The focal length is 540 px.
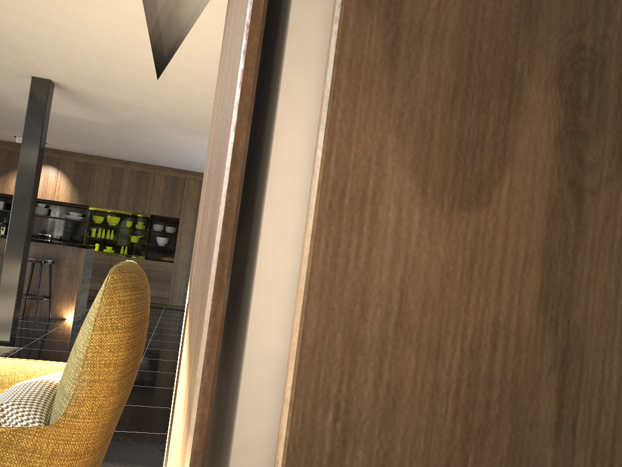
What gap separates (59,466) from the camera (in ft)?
4.48

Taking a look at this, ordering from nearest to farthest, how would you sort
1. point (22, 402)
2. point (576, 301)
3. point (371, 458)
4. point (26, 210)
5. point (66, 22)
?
point (371, 458)
point (576, 301)
point (22, 402)
point (66, 22)
point (26, 210)

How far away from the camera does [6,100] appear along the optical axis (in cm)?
666

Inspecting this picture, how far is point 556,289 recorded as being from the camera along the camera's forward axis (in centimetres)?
42

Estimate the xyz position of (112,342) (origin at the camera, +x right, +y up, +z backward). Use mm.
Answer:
(-532, -271, -1444)

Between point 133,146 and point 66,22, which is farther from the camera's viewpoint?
point 133,146

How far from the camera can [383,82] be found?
395mm

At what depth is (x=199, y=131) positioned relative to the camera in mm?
6990

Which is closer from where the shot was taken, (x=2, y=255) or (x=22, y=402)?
(x=22, y=402)

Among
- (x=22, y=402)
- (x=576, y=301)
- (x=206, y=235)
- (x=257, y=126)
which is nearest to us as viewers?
(x=576, y=301)

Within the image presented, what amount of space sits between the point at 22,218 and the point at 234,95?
226 inches

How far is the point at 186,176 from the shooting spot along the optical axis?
1053 cm

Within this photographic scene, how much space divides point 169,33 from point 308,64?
480cm

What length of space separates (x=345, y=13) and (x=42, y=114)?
19.3ft

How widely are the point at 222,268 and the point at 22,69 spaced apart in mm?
5836

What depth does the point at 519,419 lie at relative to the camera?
0.41m

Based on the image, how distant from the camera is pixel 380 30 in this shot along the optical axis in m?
0.39

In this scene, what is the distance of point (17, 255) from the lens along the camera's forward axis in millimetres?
5389

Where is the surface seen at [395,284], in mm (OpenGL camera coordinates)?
(62, -32, -394)

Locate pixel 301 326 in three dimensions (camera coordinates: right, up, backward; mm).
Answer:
(-7, -60, -378)

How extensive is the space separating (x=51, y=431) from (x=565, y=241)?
1339 mm

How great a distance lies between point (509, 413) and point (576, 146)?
0.22m

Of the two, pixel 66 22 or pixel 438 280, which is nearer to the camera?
pixel 438 280
